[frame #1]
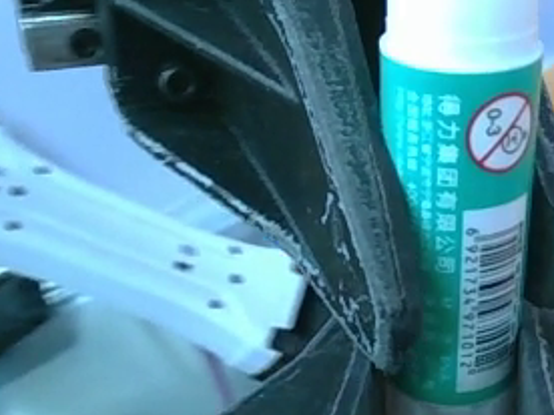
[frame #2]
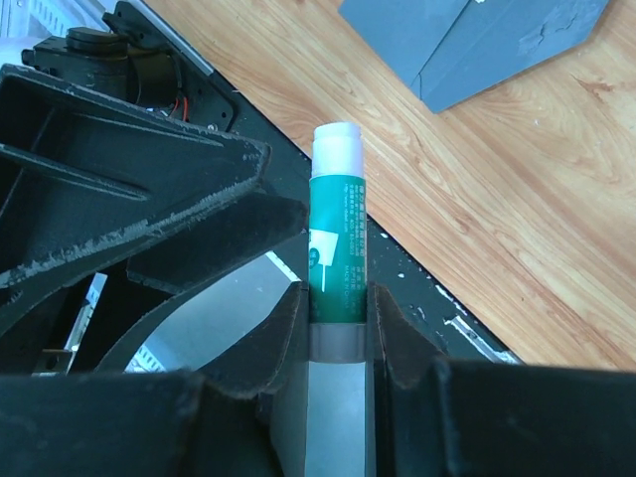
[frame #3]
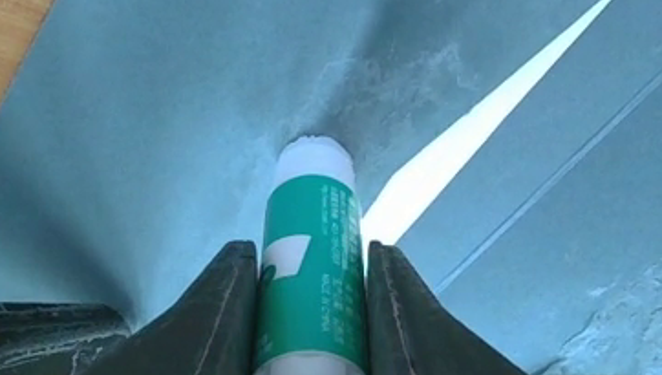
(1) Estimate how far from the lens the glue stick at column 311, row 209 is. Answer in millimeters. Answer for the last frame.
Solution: 148 mm
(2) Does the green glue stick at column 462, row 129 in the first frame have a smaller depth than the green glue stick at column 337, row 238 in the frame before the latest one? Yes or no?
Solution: Yes
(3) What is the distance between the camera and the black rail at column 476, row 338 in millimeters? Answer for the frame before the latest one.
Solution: 405 mm
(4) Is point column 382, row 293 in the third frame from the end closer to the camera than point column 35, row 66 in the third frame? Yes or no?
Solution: Yes
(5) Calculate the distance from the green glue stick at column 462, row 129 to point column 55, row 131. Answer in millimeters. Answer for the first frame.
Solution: 734 mm
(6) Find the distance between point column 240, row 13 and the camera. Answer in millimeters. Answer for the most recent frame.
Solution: 162 mm
